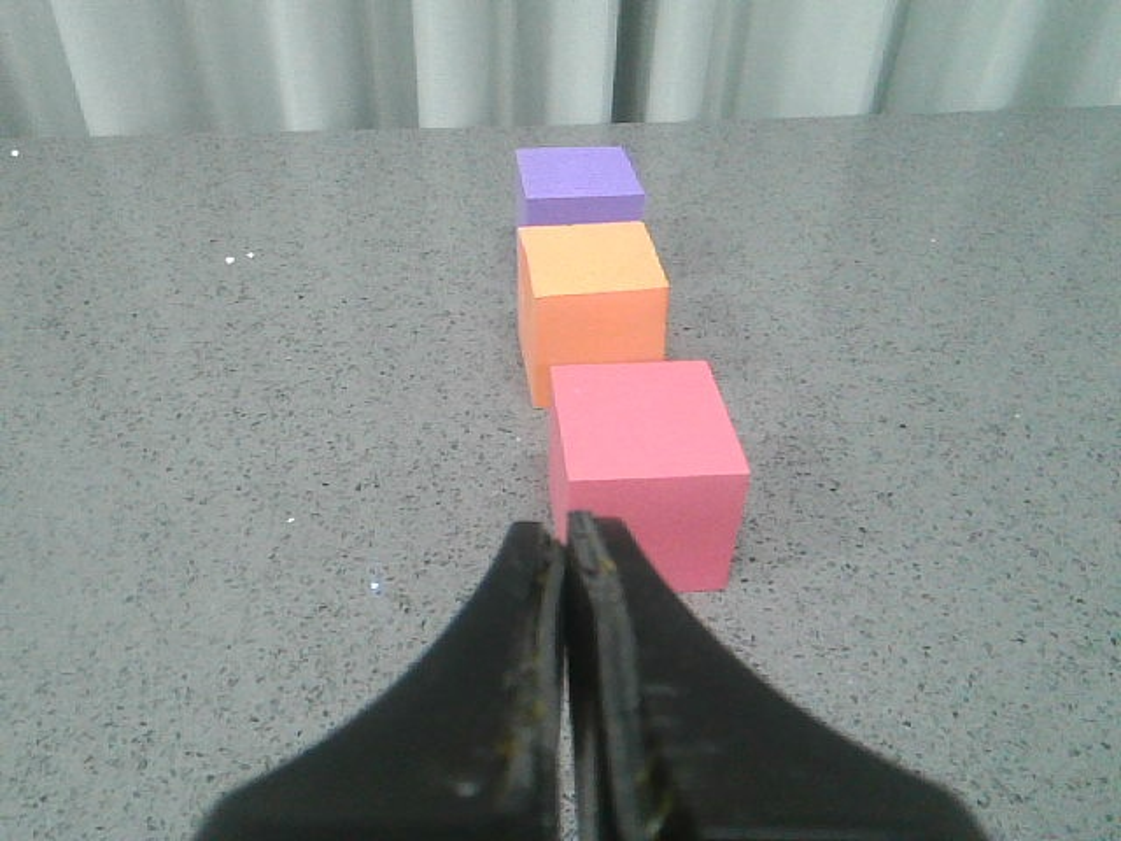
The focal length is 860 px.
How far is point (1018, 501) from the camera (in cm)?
35.3
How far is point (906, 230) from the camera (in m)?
0.533
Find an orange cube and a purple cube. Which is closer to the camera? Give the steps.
Orange cube: pixel (592, 288), depth ≈ 35.8 cm
Purple cube: pixel (570, 184), depth ≈ 43.7 cm
Depths: 35.8 < 43.7
Answer: orange cube
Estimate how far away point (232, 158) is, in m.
0.586
